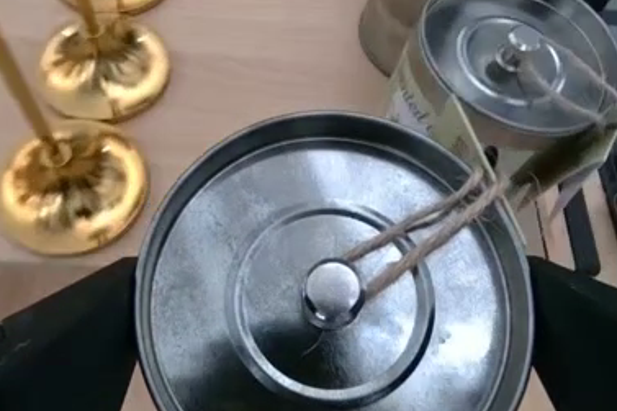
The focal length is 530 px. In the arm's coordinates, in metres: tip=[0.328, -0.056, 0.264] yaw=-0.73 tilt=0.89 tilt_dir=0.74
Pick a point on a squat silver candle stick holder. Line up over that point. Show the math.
Squat silver candle stick holder: at (329, 295)
Where the gripper would land: (334, 285)
Offset right in the picture ≈ -0.004 m
Offset up in the picture ≈ -0.006 m
Picture right, in the arm's axes = (cos(yaw), sin(yaw)) = (cos(-0.73), sin(-0.73)) = (0.745, -0.667)
Picture up, in the arm's axes = (-sin(yaw), cos(yaw)) = (0.667, 0.745)
Move = offset right × picture right + offset up × picture up = -0.004 × (0.745, -0.667) + (-0.006) × (0.667, 0.745) = (-0.007, -0.002) m
Goal = tip + move = (0.328, -0.056) + (-0.007, -0.002) = (0.321, -0.058) m
Length of the move = √((-0.007)² + (-0.002)²) = 0.007 m
Lined up to begin with (within 0.02 m)? 0.007 < 0.02, so yes
